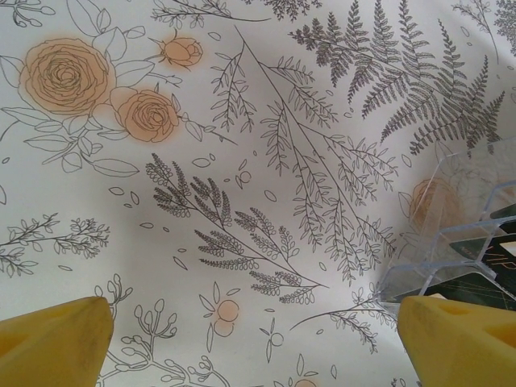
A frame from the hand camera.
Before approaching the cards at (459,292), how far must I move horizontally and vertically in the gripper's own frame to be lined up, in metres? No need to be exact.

Right by 0.09 m, down by 0.03 m

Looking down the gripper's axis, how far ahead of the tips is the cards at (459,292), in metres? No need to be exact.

0.04 m

